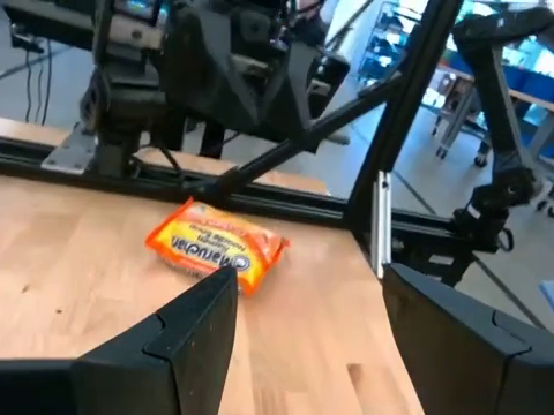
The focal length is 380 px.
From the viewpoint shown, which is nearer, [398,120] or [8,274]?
[8,274]

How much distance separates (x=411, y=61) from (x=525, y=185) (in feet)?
0.93

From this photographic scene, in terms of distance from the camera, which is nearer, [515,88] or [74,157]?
[74,157]

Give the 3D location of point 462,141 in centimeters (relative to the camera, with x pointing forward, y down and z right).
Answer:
(491.7, -87.1, 243.0)

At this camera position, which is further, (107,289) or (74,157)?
(74,157)

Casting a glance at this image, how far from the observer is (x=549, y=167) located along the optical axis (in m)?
3.74

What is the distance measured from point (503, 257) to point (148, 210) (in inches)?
112.98

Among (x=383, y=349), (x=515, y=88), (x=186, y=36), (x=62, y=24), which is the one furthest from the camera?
(x=515, y=88)

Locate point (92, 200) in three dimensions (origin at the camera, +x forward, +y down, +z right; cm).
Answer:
(46.7, -0.9, -23.2)

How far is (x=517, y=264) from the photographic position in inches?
104.05

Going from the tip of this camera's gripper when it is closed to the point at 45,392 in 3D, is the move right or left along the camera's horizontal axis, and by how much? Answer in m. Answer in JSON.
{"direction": "left", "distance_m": 0.031}

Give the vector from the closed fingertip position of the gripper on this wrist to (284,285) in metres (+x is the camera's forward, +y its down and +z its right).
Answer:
(0.313, 0.068, -0.001)

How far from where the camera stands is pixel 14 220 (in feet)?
1.29

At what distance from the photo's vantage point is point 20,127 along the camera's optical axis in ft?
1.87

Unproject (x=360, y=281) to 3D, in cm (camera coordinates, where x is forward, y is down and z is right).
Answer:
(47.0, 9.4, 10.5)

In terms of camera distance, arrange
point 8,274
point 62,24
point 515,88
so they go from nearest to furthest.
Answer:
point 8,274, point 62,24, point 515,88

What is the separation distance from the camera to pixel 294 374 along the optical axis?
322mm

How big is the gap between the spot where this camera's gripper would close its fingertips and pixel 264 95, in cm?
19.0

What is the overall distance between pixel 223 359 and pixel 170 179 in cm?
46.2

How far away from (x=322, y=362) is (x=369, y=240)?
0.790 feet

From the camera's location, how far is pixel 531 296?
228.5cm

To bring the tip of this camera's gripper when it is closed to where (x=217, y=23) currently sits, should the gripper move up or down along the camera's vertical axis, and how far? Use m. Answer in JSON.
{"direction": "up", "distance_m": 0.131}

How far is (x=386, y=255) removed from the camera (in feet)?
1.66

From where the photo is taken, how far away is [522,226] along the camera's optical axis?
333.2cm

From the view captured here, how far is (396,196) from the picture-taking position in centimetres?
305.8

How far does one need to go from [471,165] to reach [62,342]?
16.325ft

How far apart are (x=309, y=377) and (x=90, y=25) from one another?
2.533 ft
